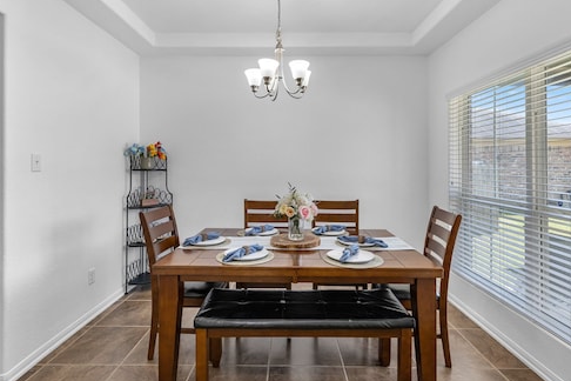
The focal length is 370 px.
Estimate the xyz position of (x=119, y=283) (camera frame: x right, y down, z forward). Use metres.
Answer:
(-1.56, 0.87, 3.49)

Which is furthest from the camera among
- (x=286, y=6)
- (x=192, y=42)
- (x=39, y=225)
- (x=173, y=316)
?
(x=192, y=42)

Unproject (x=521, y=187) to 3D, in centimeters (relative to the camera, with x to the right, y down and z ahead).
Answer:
(157, -2, 245)

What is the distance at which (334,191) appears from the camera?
3.87m

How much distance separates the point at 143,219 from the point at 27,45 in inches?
51.2

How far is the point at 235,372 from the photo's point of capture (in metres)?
2.25

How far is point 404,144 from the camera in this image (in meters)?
3.85

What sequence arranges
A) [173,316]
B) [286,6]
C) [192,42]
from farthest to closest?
[192,42]
[286,6]
[173,316]

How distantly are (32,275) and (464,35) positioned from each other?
12.0 feet

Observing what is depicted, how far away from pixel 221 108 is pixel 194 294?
2168 millimetres

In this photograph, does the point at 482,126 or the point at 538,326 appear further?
the point at 482,126

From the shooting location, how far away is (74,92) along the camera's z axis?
2.70 meters

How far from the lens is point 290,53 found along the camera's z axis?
364cm

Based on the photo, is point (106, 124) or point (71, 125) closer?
point (71, 125)

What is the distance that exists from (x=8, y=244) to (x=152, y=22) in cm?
216

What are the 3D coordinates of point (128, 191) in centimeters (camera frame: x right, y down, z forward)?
(-155, 0, 361)

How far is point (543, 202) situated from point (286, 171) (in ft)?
7.46

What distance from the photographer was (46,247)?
95.8 inches

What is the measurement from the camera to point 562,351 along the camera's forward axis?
2.03 m

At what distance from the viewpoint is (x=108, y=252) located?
328 cm

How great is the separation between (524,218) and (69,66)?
10.9ft

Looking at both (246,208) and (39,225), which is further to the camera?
(246,208)

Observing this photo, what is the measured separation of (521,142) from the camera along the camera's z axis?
2.45m
